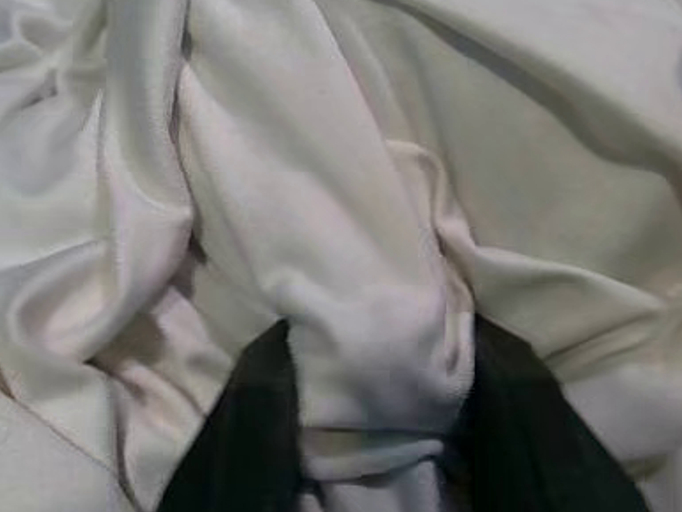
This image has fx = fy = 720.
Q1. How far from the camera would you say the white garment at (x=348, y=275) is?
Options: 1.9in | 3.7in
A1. 3.7in

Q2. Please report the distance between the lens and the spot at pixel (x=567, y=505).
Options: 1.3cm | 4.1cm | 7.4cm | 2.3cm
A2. 7.4cm

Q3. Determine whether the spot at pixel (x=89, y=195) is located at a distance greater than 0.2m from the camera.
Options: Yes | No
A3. No

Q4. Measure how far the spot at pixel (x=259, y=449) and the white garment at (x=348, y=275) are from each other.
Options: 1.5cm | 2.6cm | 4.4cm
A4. 2.6cm

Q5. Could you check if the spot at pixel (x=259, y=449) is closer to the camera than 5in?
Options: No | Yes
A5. Yes

